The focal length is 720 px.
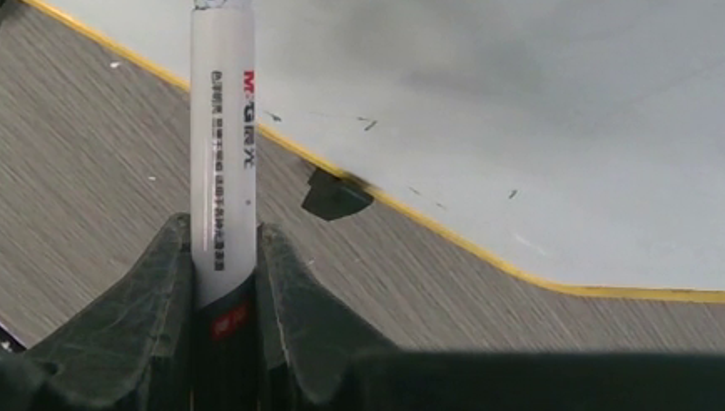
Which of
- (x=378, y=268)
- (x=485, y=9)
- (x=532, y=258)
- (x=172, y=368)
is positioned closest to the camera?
(x=172, y=368)

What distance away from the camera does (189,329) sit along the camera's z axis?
107mm

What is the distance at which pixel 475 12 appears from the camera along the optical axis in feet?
0.450

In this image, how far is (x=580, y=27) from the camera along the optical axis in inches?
5.09

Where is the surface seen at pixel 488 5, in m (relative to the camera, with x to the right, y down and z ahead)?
(0.022, -0.036, 0.133)

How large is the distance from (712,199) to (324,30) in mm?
92

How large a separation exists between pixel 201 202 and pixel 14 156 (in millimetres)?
196

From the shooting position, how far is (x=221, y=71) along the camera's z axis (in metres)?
0.110

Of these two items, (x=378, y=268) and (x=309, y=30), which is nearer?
(x=309, y=30)

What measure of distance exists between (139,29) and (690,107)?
0.469 feet

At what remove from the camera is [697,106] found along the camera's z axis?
139 mm

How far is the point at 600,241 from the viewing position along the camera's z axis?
0.224 meters

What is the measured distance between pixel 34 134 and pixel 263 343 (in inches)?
8.43

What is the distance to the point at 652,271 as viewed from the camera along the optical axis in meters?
0.228

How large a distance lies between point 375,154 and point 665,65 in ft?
0.364

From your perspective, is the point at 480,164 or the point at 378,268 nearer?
the point at 480,164

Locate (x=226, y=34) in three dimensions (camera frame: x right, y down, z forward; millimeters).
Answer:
(-21, -27, 109)

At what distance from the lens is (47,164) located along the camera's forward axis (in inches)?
10.81

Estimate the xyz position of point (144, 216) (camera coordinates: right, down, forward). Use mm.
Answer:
(-91, 5, 292)

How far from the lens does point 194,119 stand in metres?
0.112

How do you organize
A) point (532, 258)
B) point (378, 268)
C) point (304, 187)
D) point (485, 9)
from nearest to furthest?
point (485, 9) → point (532, 258) → point (304, 187) → point (378, 268)

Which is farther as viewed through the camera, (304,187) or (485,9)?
(304,187)

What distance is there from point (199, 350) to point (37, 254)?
0.717ft
